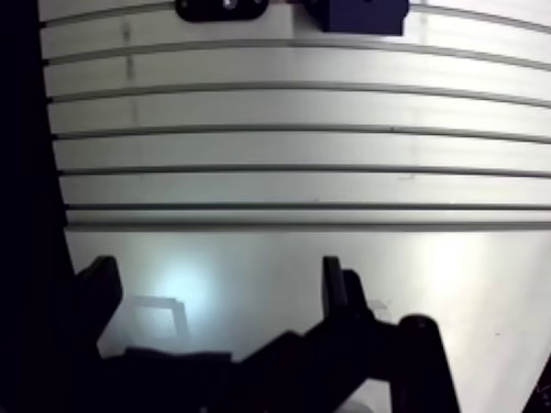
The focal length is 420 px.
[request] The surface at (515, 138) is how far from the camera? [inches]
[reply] Approximately 19.2 inches.
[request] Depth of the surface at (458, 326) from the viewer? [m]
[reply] Looks like 0.592 meters.
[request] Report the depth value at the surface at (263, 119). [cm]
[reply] Roughly 48.8 centimeters from the viewpoint.
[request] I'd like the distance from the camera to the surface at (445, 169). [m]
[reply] Estimated at 0.509 meters.
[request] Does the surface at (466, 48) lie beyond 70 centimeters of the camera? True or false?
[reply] false
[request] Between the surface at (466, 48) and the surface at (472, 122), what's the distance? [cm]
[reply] Approximately 9.4 centimeters.
